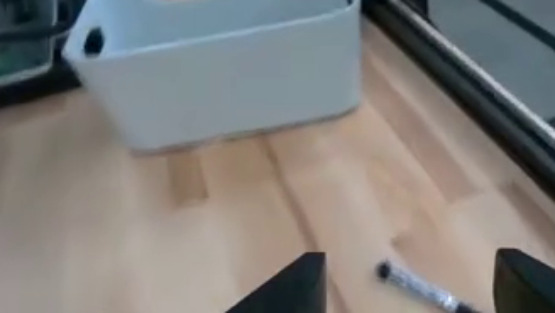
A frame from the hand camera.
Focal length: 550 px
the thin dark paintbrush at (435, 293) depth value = 265 millimetres
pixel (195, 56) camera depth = 367 millimetres
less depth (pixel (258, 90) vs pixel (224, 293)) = pixel (224, 293)
